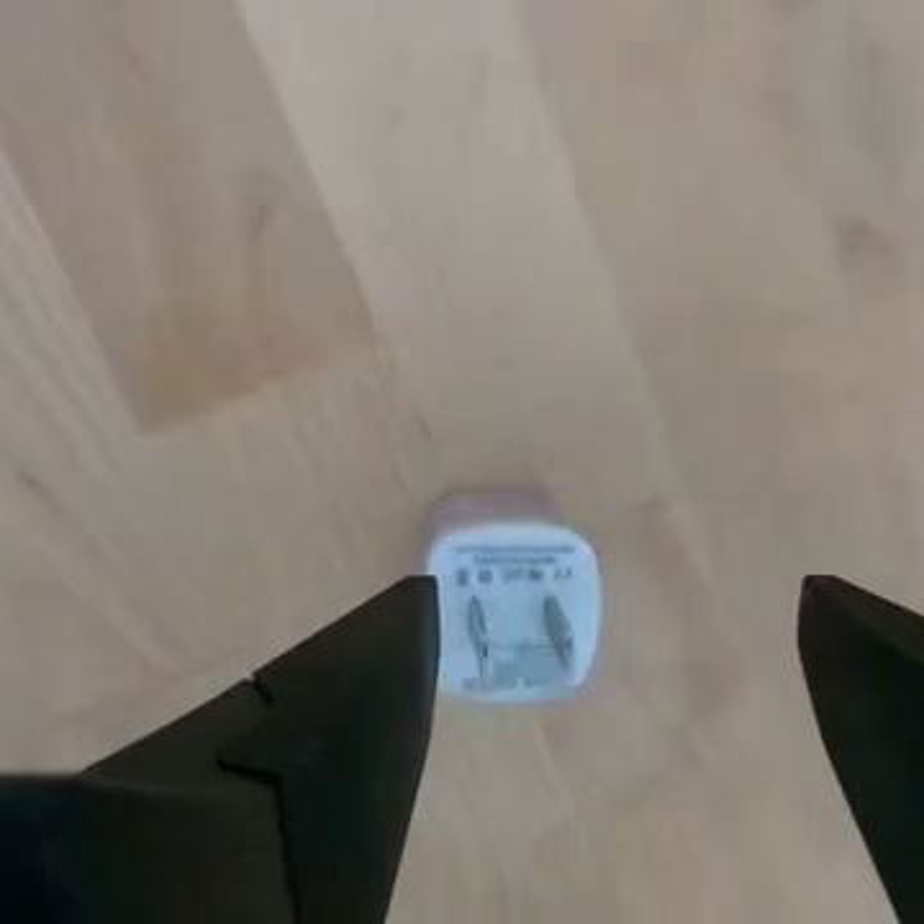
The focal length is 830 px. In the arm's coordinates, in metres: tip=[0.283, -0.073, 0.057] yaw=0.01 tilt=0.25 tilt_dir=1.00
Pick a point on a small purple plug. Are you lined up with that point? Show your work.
Small purple plug: pixel (522, 617)
Spot straight below the gripper: (584, 558)
Error right in the picture ≈ -0.010 m
Error up in the picture ≈ -0.009 m
Picture right, in the arm's axes = (cos(yaw), sin(yaw)) = (cos(0.01), sin(0.01)) = (1.000, 0.010)
Picture up, in the arm's axes = (-sin(yaw), cos(yaw)) = (-0.010, 1.000)
Move = error right × picture right + error up × picture up = -0.010 × (1.000, 0.010) + (-0.009) × (-0.010, 1.000) = (-0.010, -0.009) m
Target = tip + move = (0.283, -0.073) + (-0.010, -0.009) = (0.273, -0.082) m
Length of the move = √((-0.010)² + (-0.009)²) = 0.013 m
Lined up (within 0.02 m)? 0.013 < 0.02, so yes
